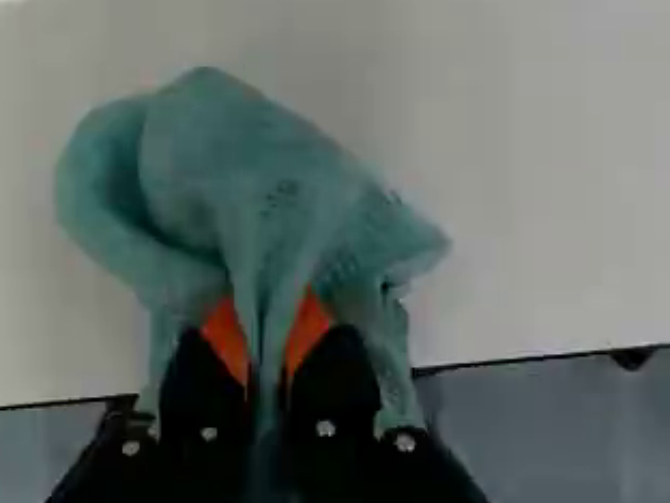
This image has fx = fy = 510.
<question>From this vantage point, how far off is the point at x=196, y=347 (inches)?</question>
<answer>Estimated at 5.5 in.</answer>
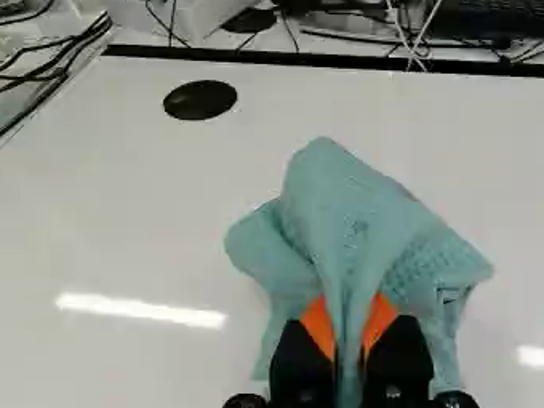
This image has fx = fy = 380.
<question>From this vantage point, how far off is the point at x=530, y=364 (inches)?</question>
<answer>Estimated at 8.5 in.</answer>
